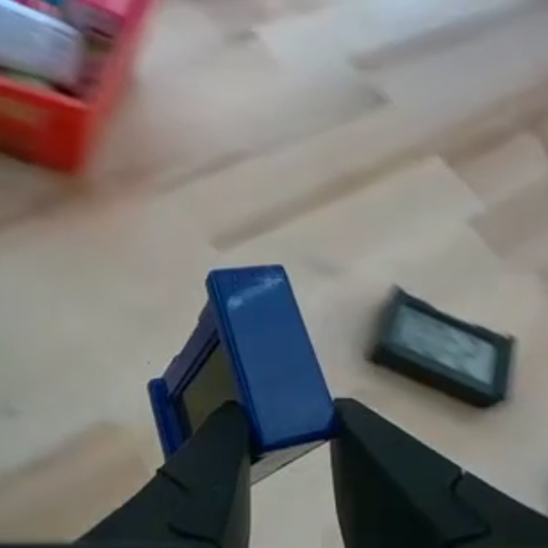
Where along the depth axis is the clock at (436, 348), counting from the camera? No need to be exact.

26 cm.

How big is the clock at (436, 348) along its longest side? No need to be exact.

6 cm.

